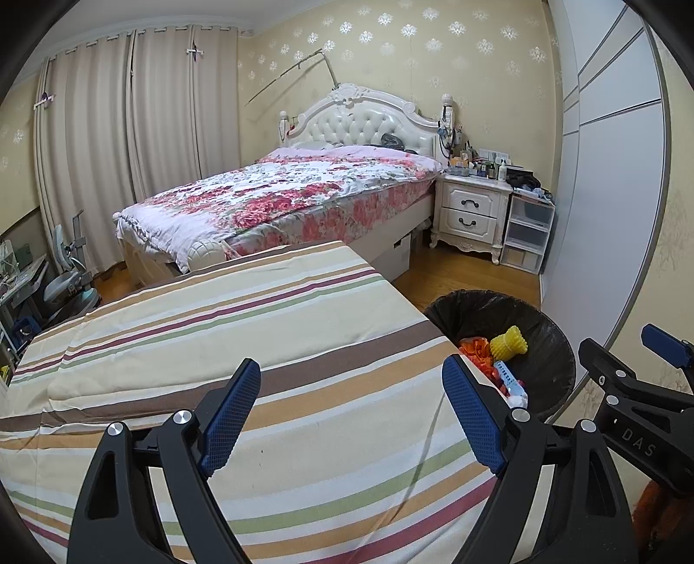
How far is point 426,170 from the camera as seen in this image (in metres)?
1.439

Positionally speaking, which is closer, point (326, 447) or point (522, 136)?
point (326, 447)

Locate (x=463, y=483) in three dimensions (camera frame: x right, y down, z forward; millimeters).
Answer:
(80, 137, 141)

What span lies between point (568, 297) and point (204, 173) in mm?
3376

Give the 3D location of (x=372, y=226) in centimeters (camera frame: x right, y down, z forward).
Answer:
(9.9, -29.1, 116.3)

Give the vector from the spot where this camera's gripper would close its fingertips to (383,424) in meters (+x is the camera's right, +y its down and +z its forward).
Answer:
(0.026, 0.071, 0.061)

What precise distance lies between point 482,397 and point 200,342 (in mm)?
297

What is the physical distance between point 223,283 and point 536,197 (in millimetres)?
1799

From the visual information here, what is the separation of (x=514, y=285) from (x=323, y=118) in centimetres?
227.7

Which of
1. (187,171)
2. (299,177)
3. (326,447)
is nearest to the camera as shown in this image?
(326,447)

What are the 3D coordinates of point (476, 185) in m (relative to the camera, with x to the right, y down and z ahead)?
(0.837, -0.705, 1.523)

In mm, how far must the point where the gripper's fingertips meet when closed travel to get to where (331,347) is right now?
139

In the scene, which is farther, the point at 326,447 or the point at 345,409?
the point at 345,409

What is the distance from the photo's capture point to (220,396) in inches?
3.19

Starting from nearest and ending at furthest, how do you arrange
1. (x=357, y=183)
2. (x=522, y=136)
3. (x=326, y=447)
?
(x=326, y=447), (x=357, y=183), (x=522, y=136)

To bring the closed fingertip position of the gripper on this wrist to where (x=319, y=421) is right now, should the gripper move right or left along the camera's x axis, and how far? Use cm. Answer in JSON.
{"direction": "left", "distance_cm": 2.5}

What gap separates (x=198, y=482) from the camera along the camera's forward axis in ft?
0.143

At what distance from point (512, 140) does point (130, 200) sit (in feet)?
11.347

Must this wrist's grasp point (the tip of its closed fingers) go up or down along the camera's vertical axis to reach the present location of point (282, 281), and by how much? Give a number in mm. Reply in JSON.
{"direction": "up", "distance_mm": 49}

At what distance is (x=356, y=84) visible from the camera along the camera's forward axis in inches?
77.14

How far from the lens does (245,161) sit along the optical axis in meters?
2.933

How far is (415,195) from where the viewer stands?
146.5 centimetres

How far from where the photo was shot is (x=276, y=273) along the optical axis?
1.298 ft

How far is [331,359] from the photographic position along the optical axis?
25.3 centimetres

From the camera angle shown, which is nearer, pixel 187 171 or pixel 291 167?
pixel 291 167

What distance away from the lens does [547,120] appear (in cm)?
128.1

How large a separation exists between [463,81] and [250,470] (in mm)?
2460
